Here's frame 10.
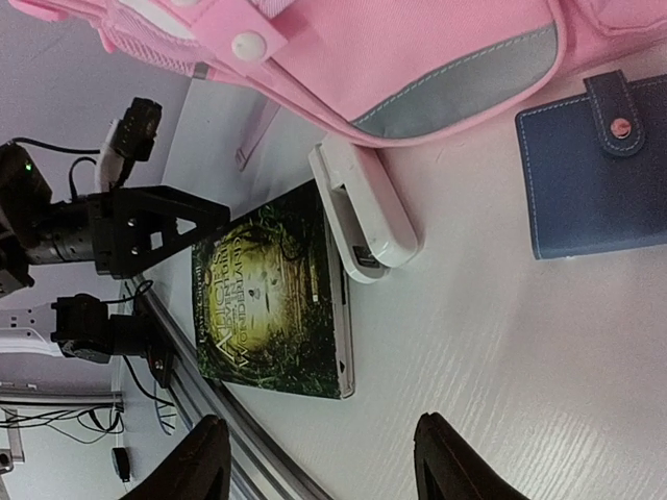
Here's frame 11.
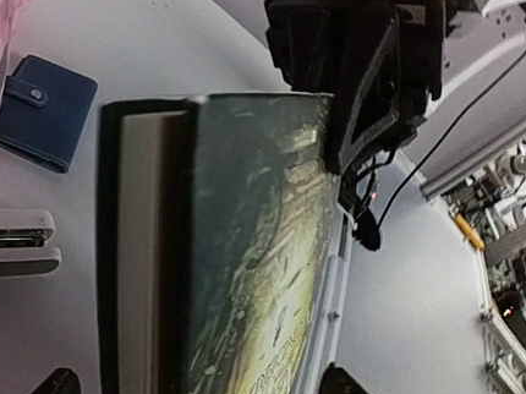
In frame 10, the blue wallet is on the right.
